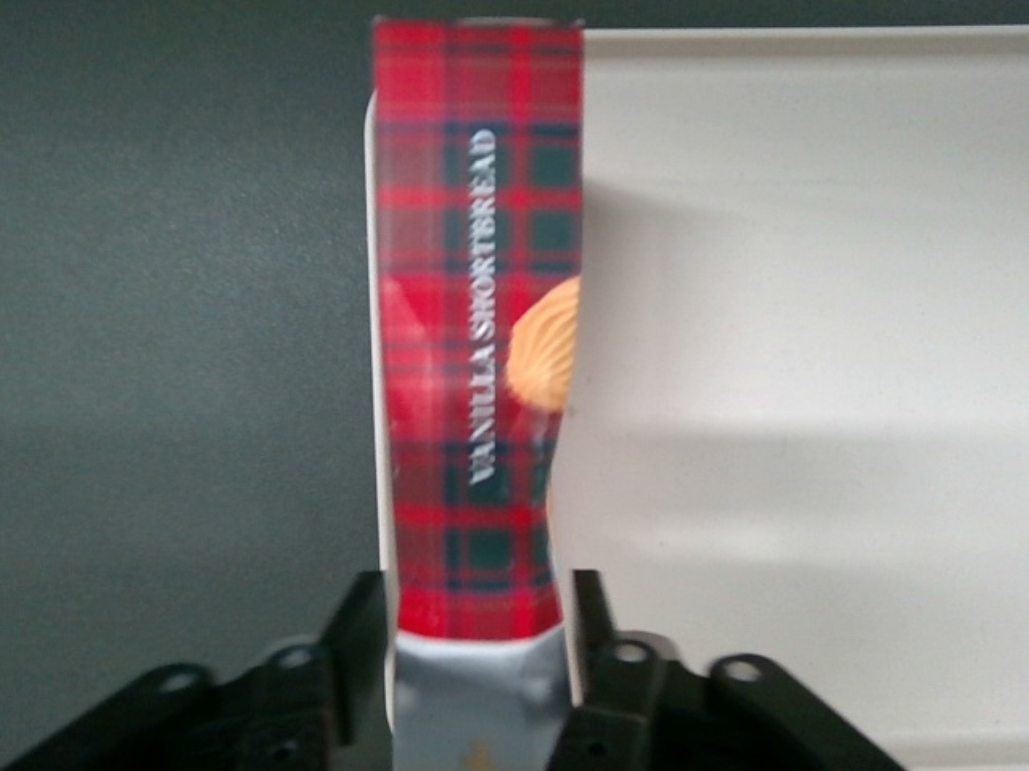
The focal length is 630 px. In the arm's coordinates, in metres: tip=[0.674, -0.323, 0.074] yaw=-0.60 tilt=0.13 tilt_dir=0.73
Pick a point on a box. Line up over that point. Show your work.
Box: pixel (473, 320)
Going straight down, the gripper lands at: (472, 593)
Error right in the image ≈ 0.003 m
Error up in the image ≈ 0.067 m
Image right, in the arm's axes = (cos(yaw), sin(yaw)) = (cos(-0.60), sin(-0.60)) = (0.825, -0.565)
Image up, in the arm's axes = (-sin(yaw), cos(yaw)) = (0.565, 0.825)
Move = error right × image right + error up × image up = 0.003 × (0.825, -0.565) + 0.067 × (0.565, 0.825) = (0.040, 0.054) m
Target = tip + move = (0.674, -0.323) + (0.040, 0.054) = (0.714, -0.269) m
Length of the move = √(0.040² + 0.054²) = 0.067 m
Lined up before moving (within 0.02 m)? 0.067 ≥ 0.02, so no
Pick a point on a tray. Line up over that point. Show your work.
Tray: pixel (803, 320)
Going straight down, the gripper lands at: (472, 593)
Error right in the image ≈ 0.119 m
Error up in the image ≈ 0.075 m
Image right, in the arm's axes = (cos(yaw), sin(yaw)) = (cos(-0.60), sin(-0.60)) = (0.825, -0.565)
Image up, in the arm's axes = (-sin(yaw), cos(yaw)) = (0.565, 0.825)
Move = error right × image right + error up × image up = 0.119 × (0.825, -0.565) + 0.075 × (0.565, 0.825) = (0.141, -0.005) m
Target = tip + move = (0.674, -0.323) + (0.141, -0.005) = (0.815, -0.328) m
Length of the move = √(0.141² + (-0.005)²) = 0.141 m
Lined up before moving (within 0.02 m)? 0.141 ≥ 0.02, so no
